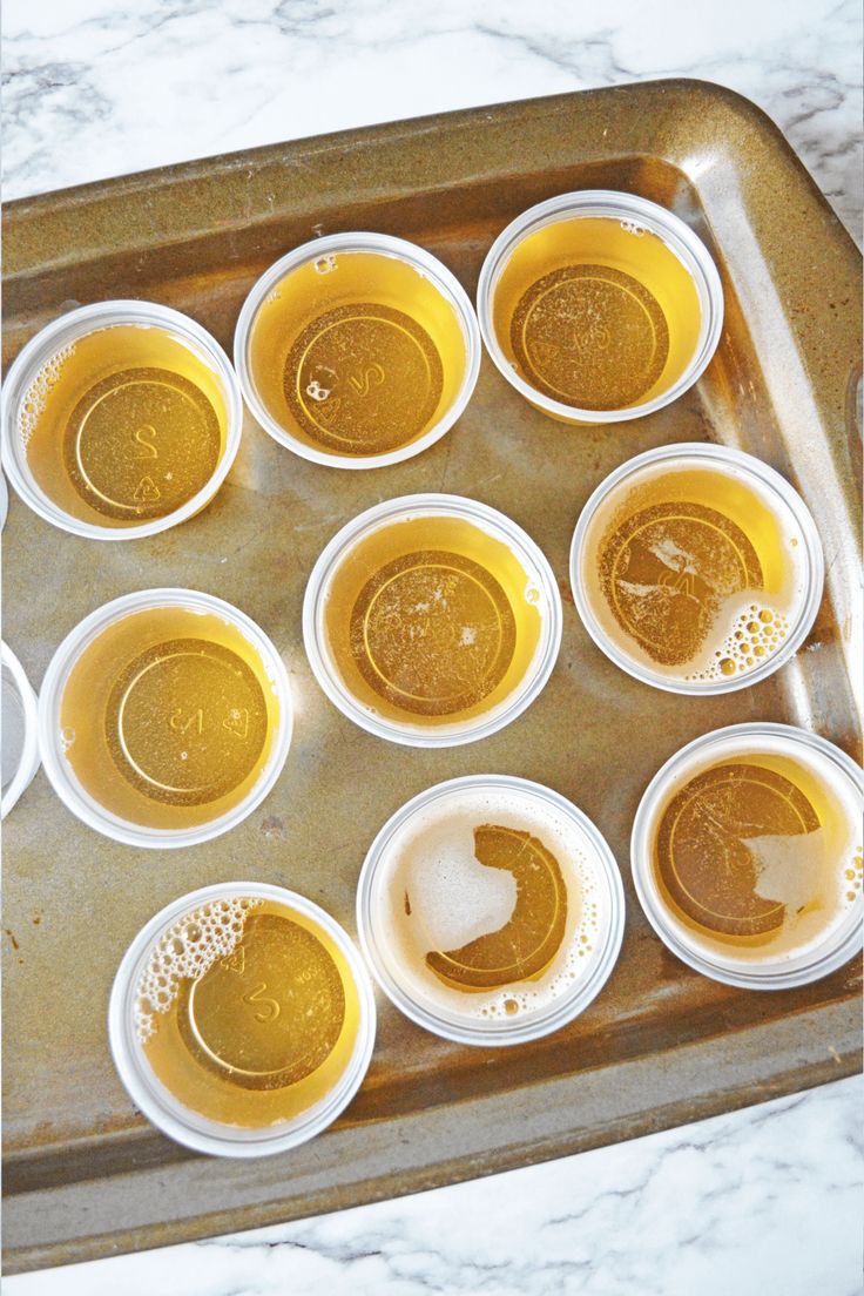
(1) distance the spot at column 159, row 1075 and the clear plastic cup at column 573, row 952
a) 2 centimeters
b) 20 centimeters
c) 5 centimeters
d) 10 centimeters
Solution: d) 10 centimeters
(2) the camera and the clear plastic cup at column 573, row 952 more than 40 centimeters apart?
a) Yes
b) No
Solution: b) No
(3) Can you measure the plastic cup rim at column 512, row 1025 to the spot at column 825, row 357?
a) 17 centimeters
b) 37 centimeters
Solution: a) 17 centimeters
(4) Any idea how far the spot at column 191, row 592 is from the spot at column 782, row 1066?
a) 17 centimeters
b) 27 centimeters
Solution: a) 17 centimeters
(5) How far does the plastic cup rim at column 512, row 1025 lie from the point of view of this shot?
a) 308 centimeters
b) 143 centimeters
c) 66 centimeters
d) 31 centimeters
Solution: d) 31 centimeters
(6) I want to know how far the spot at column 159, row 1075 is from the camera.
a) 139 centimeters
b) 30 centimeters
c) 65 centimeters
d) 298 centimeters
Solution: b) 30 centimeters
